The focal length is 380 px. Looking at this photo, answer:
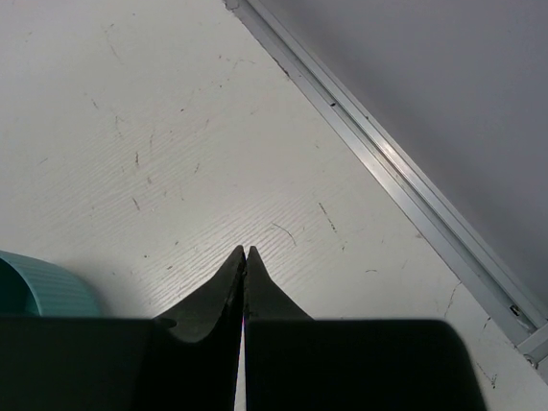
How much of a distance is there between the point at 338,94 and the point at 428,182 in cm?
12.2

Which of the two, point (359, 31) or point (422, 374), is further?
point (359, 31)

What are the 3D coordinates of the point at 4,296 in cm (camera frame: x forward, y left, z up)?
(27.5, 20.5, -6.9)

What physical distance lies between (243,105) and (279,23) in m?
0.117

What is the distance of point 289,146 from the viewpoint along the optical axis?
34.6 cm

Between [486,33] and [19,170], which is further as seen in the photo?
[19,170]

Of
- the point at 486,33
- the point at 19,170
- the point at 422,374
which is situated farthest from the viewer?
the point at 19,170

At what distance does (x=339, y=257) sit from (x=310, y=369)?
0.947 ft

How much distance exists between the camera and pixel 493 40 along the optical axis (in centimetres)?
22.3

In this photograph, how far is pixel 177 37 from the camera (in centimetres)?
39.1

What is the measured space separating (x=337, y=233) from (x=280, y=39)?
0.718 ft

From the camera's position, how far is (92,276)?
32.5 centimetres

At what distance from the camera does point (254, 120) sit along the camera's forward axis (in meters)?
0.356

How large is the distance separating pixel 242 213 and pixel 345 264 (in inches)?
3.88

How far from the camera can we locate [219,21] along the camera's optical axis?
393 mm

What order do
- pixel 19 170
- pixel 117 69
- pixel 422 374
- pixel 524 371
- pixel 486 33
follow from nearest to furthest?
1. pixel 422 374
2. pixel 486 33
3. pixel 524 371
4. pixel 19 170
5. pixel 117 69

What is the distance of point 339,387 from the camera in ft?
0.098

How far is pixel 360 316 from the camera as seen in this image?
11.77 inches

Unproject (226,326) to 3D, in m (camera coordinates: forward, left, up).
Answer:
(0.078, 0.010, -0.025)

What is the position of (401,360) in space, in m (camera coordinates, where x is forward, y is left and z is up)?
(0.032, -0.011, -0.013)

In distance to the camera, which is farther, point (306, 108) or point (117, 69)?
point (117, 69)

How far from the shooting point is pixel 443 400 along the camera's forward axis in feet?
0.097

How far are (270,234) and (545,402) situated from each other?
237 millimetres
